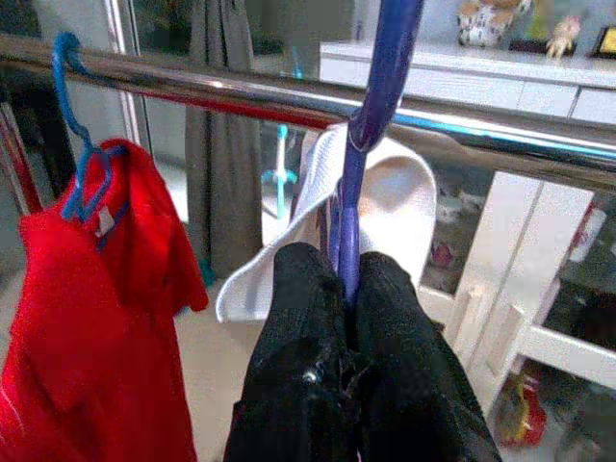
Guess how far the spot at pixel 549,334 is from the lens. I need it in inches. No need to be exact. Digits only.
22
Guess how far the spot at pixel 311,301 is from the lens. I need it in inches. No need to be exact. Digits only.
3
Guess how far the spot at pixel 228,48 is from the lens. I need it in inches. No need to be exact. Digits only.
51
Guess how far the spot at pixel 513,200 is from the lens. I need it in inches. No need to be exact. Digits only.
20
